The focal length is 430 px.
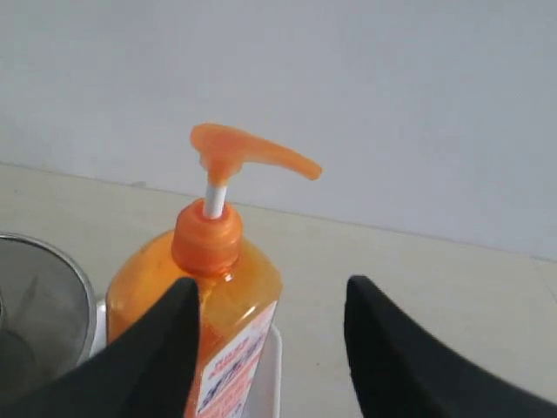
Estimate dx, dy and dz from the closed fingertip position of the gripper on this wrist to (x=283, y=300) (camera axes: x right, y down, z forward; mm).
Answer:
(8, 98, 389)

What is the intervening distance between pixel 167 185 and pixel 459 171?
16.10 inches

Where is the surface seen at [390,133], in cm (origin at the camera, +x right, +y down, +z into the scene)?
(14.5, -7.3, 55.1)

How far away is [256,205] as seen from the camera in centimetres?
64.2

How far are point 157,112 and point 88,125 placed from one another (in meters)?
0.102

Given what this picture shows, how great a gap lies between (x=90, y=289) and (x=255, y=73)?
300mm

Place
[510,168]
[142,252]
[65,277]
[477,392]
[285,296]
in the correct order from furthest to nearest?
[510,168] → [285,296] → [65,277] → [142,252] → [477,392]

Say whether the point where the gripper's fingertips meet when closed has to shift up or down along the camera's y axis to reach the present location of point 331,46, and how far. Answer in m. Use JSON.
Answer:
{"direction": "up", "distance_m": 0.197}

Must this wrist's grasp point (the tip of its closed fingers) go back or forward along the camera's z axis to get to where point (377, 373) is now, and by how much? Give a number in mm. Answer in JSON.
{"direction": "back", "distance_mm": 32}

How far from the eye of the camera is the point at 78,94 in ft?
1.827

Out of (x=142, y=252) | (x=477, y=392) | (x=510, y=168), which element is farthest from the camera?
(x=510, y=168)

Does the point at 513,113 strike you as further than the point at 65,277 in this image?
Yes

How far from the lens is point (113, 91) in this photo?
0.549 meters

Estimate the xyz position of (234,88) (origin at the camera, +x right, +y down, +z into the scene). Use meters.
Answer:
(-0.052, -0.127, 0.532)

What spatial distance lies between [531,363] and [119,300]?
0.482m

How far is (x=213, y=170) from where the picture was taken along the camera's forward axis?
0.646ft

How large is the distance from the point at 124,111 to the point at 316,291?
339mm

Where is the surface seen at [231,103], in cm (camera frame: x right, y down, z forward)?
(-5.8, -11.1, 54.4)

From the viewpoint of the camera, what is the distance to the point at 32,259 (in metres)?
0.417

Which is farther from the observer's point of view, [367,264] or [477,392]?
[367,264]

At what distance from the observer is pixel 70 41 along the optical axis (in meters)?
0.515

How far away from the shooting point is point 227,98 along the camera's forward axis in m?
0.541

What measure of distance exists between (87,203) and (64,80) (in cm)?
16.5

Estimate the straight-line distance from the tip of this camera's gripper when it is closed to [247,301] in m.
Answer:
0.115

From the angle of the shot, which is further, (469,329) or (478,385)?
(469,329)

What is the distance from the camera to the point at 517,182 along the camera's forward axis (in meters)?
0.578

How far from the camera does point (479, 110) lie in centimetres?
52.1
